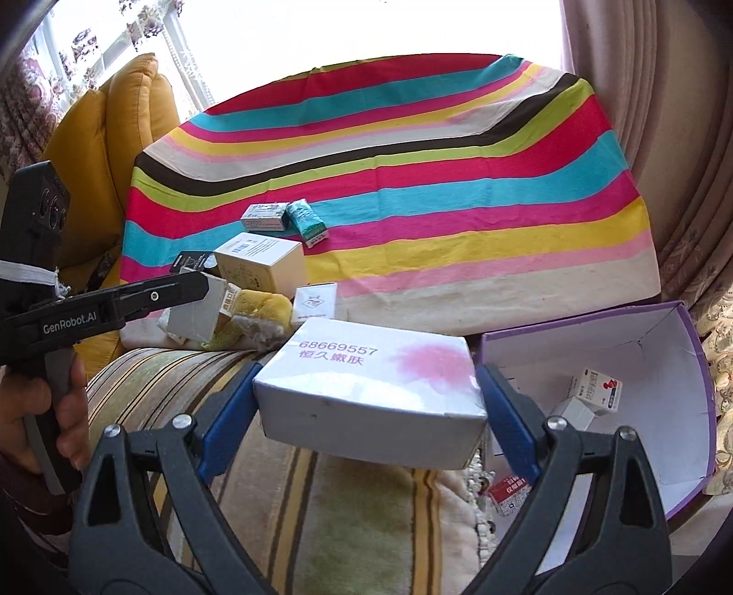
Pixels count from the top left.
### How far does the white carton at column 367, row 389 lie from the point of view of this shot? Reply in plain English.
Somewhere near 96mm.

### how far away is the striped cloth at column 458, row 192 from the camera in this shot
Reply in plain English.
The camera is 355mm from the striped cloth at column 458, row 192.

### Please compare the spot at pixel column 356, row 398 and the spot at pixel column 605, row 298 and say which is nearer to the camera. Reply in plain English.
the spot at pixel column 356, row 398

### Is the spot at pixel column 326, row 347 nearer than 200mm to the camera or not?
yes

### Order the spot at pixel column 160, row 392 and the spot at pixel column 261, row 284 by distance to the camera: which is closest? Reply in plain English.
Closer: the spot at pixel column 160, row 392

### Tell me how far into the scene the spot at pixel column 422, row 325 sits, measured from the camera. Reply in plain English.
The spot at pixel column 422, row 325 sits about 254mm away.

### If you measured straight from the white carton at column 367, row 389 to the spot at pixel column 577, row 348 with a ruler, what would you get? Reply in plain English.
Somewhere around 309mm.

